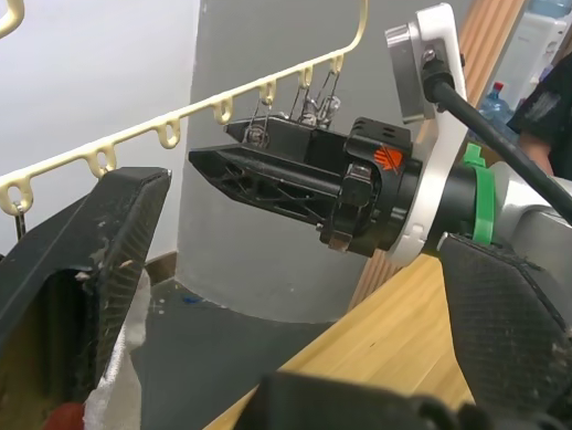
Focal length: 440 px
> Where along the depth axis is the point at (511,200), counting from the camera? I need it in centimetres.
18.2cm
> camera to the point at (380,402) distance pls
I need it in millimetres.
53mm
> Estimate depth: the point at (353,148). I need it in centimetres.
19.1cm
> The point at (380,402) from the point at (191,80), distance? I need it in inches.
42.3in
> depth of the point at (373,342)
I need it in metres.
0.426m
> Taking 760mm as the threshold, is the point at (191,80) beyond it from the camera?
yes
